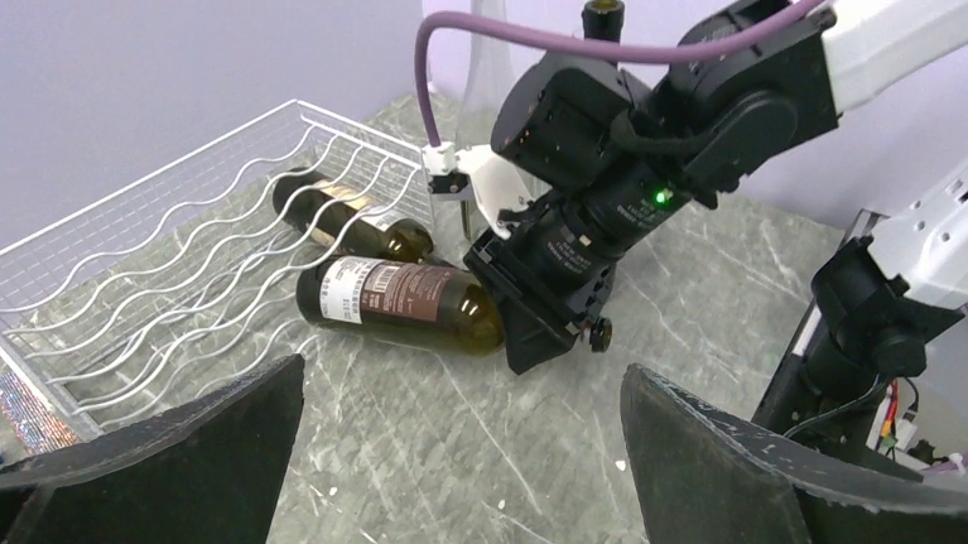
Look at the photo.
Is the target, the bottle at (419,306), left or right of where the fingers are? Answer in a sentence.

For alignment with the bottle at (419,306), the direction of travel is left.

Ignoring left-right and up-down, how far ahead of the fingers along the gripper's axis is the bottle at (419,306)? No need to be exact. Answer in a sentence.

Projected onto the approach axis, the distance from the fingertips to the bottle at (419,306) comes to 0.20 metres.

